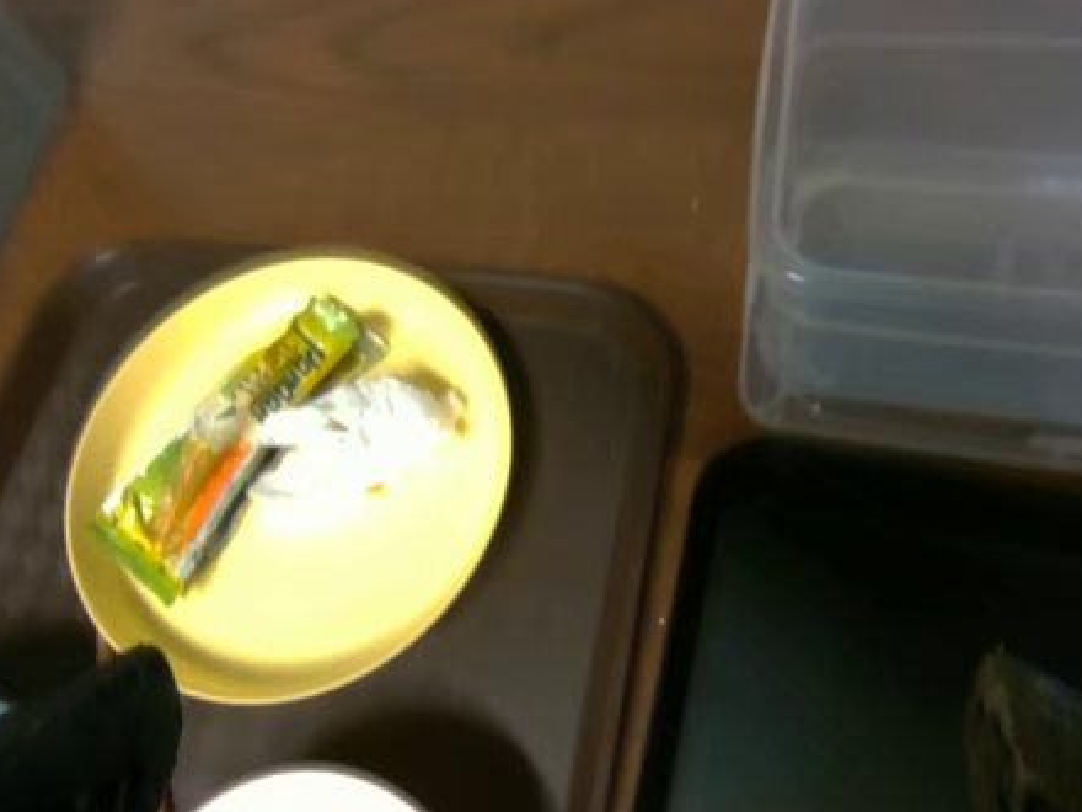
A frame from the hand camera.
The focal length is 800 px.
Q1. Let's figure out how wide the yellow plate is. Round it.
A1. 0.19m

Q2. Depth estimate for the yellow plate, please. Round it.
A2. 0.31m

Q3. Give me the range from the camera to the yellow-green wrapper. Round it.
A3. 0.31m

